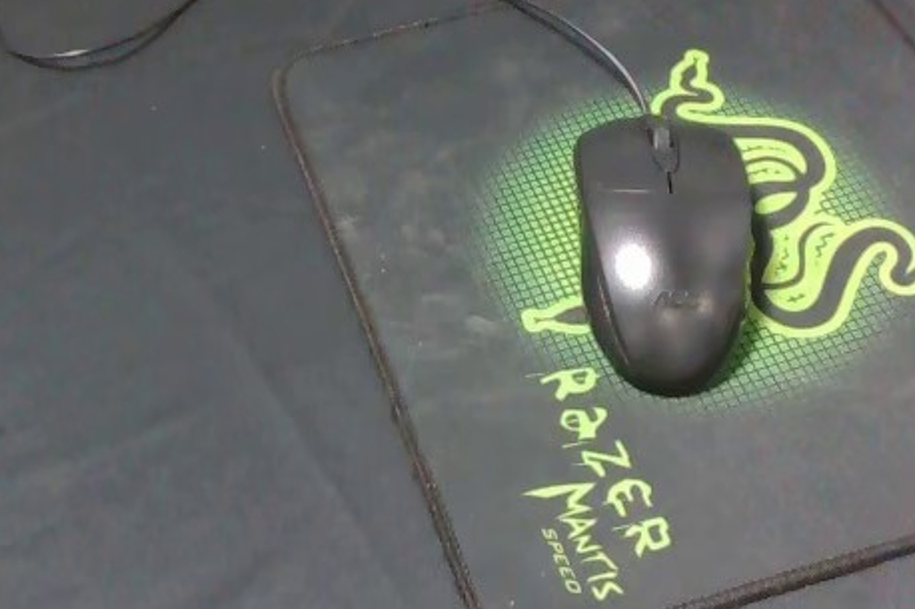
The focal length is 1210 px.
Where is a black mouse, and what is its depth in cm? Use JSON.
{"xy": [666, 200], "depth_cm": 40.2}
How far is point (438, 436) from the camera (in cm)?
40.0
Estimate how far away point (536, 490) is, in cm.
38.7
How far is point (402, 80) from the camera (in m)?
0.488
